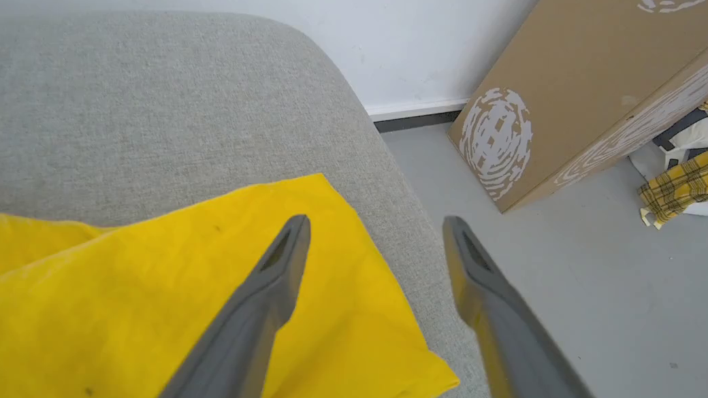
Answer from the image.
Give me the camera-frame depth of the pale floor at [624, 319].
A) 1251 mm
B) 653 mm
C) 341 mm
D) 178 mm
B
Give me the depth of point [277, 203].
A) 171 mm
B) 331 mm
A
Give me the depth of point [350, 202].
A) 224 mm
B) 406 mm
A
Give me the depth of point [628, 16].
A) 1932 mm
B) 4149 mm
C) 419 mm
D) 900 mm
C
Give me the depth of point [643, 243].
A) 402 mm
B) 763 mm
B
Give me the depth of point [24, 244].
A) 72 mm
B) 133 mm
B
